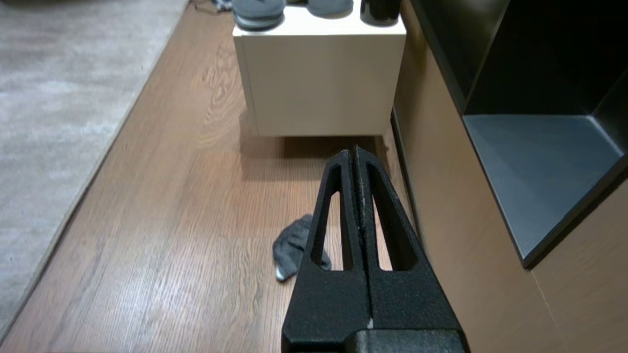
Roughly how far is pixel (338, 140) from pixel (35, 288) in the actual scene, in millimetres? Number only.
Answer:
870
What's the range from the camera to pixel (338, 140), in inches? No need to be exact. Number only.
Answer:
44
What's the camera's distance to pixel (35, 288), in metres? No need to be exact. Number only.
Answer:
0.79
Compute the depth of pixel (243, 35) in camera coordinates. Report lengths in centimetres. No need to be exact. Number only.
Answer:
74
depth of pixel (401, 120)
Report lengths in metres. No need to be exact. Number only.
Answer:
1.03
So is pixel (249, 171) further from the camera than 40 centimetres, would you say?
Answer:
yes
